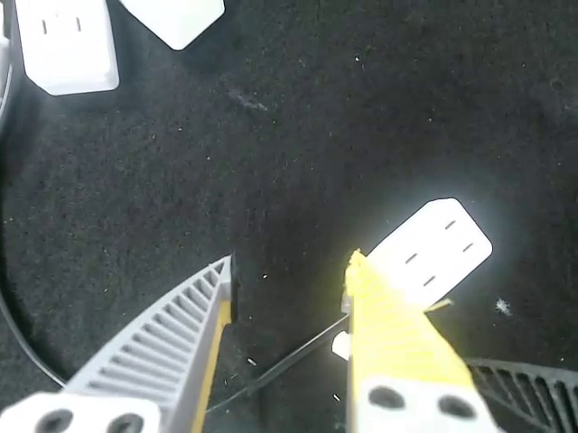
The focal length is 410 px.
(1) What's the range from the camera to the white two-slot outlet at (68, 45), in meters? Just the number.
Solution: 0.162
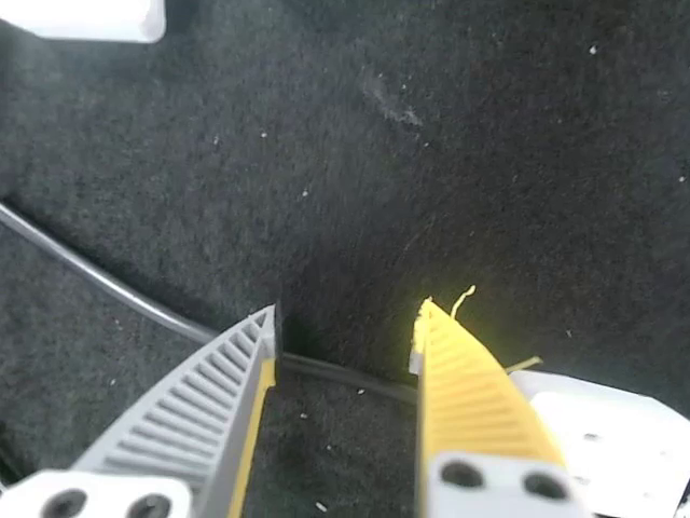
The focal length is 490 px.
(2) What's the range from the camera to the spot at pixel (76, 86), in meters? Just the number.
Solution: 0.119
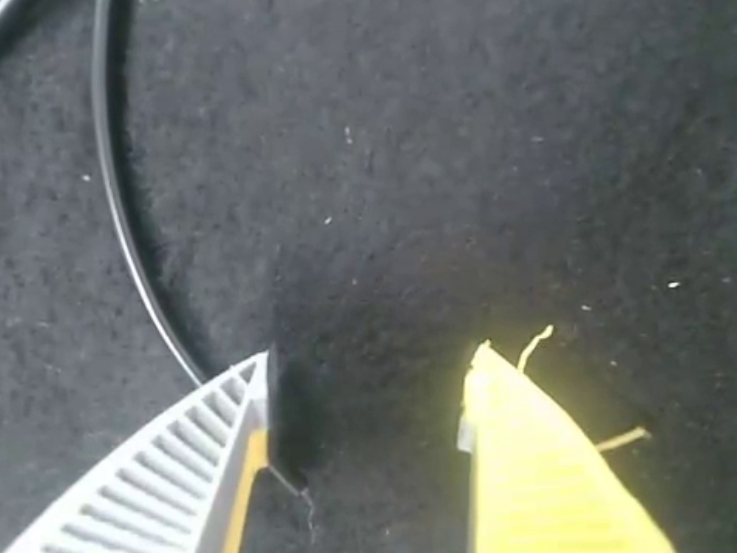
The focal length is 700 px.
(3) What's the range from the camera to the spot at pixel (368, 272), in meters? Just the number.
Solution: 0.130
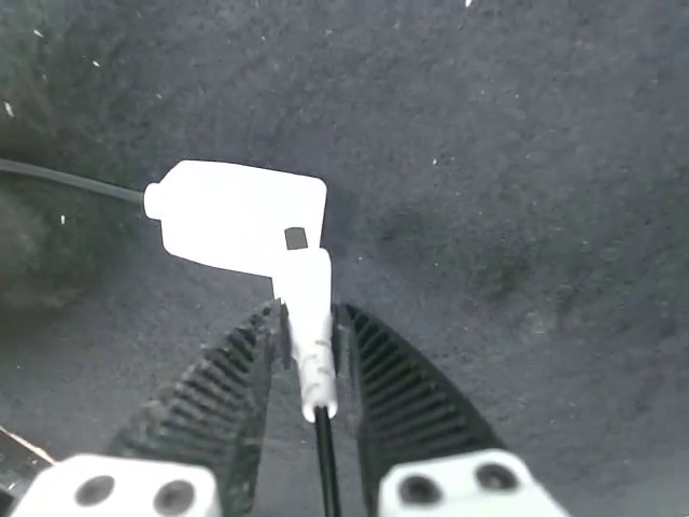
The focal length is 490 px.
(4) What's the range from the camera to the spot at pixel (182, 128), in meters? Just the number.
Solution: 0.153
